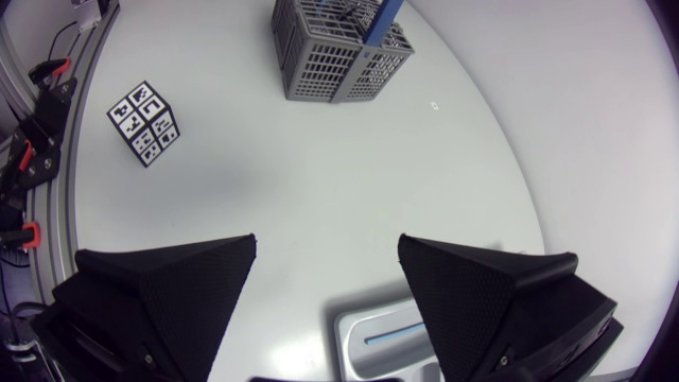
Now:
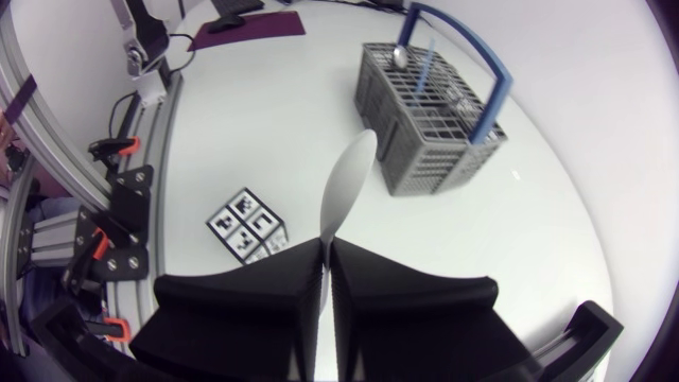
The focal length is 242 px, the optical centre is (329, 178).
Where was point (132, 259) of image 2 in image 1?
[47, 160]
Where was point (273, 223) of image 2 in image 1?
[160, 107]
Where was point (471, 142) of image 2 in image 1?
[364, 42]
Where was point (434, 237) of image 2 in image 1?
[328, 142]
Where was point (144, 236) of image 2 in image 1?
[60, 138]
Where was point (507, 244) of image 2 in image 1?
[415, 165]
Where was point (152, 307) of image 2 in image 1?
[57, 202]
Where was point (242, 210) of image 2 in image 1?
[138, 99]
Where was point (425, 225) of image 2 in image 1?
[320, 130]
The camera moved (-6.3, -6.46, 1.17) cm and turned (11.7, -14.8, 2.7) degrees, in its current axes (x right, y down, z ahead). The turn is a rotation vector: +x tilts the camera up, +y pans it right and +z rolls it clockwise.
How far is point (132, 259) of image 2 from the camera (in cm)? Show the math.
Match in image 1: (47, 160)
Lens distortion: too large to triangulate
Depth ≈ 19.8 cm
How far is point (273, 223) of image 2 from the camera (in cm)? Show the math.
Match in image 1: (160, 107)
Lens distortion: too large to triangulate
Depth ≈ 23.0 cm
